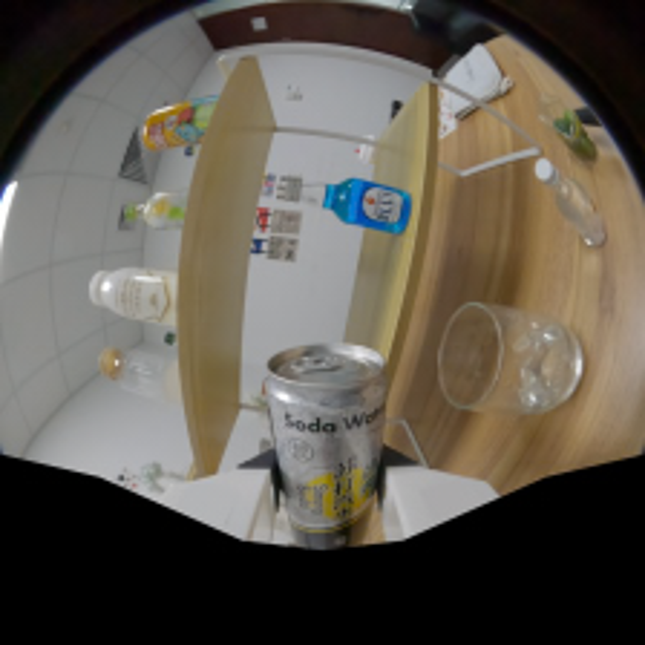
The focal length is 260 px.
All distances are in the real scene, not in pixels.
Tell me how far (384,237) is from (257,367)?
206.0 cm

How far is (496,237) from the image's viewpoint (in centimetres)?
25.6

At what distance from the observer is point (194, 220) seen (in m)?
0.154

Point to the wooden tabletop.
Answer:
[568,289]

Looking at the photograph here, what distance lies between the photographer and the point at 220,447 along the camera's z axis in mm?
288

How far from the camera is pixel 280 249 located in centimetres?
190.9

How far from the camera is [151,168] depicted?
1520 mm

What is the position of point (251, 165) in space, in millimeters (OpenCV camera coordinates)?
(-85, -190, 249)

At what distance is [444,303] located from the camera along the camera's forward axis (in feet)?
1.260

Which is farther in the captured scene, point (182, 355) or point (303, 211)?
point (303, 211)

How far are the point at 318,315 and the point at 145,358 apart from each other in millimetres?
1876

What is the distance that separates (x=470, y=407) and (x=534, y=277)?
0.187 meters

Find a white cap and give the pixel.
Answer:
[545, 168]

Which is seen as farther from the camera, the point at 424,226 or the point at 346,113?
the point at 346,113

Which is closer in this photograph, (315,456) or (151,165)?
(315,456)

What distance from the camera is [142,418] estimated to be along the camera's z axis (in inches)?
45.65

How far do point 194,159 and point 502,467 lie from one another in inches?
99.39

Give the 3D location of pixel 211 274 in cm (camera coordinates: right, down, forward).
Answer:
(-10.2, -4.5, 21.2)

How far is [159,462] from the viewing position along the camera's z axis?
3.039 feet
